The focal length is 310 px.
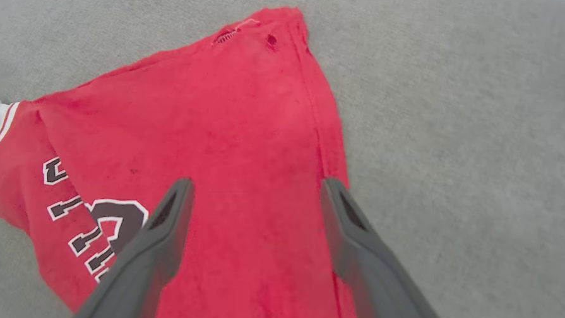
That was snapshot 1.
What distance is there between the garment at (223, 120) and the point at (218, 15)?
0.124 m

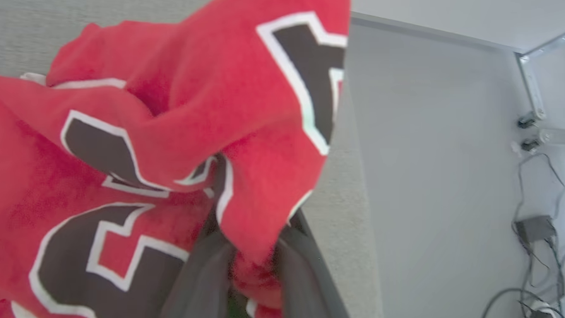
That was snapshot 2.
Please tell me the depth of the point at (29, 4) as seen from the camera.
0.211 m

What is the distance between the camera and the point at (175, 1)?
0.270 m

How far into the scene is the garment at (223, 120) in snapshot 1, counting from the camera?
0.236 m

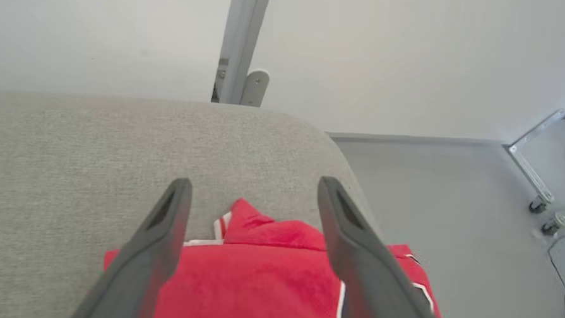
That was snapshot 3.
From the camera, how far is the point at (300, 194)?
0.333 m

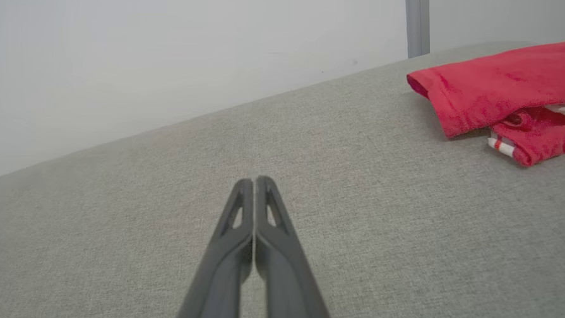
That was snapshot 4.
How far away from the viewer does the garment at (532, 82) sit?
0.261 m

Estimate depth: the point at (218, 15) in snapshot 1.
0.290 m

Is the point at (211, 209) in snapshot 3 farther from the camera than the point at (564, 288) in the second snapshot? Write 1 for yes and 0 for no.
0

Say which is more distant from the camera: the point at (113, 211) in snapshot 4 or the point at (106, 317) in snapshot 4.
The point at (113, 211) in snapshot 4

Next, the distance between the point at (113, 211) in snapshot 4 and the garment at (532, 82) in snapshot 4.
0.391 m

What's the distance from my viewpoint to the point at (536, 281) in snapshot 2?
1.082 m

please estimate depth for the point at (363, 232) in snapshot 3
0.085 m

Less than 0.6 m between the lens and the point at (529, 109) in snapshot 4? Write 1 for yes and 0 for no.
1

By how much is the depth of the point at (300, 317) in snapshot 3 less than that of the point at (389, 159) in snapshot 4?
0.069 m

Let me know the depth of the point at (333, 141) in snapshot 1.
0.231 m

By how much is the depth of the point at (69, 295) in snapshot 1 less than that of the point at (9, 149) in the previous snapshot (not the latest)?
0.039 m

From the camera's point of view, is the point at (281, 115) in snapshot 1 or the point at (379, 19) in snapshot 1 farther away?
The point at (379, 19) in snapshot 1

